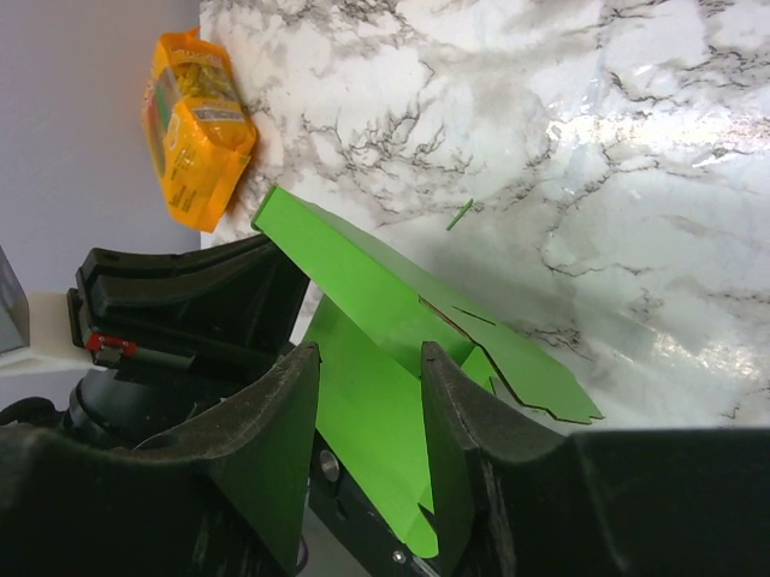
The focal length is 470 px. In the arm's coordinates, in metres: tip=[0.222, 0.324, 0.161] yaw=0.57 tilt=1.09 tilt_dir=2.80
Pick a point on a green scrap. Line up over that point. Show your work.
Green scrap: at (466, 207)
Where the gripper would land: (408, 345)
Gap right in the picture ≈ -0.080 m, ignoring height (the point only appears right of the landing spot because of the viewpoint)
Gap up in the picture ≈ 0.057 m
Picture right, in the arm's axes = (cos(yaw), sin(yaw)) = (cos(0.57), sin(0.57)) = (0.842, 0.540)
Picture up, in the arm's axes = (-sin(yaw), cos(yaw)) = (-0.540, 0.842)
Move = gap right * picture right + gap up * picture up = -0.080 * (0.842, 0.540) + 0.057 * (-0.540, 0.842) = (-0.098, 0.005) m
Goal = tip + move = (0.222, 0.324) + (-0.098, 0.005) = (0.124, 0.329) m
Distance to move = sqrt((-0.098)^2 + 0.005^2) = 0.098 m
Already lined up (within 0.02 m)? 0.098 >= 0.02, so no
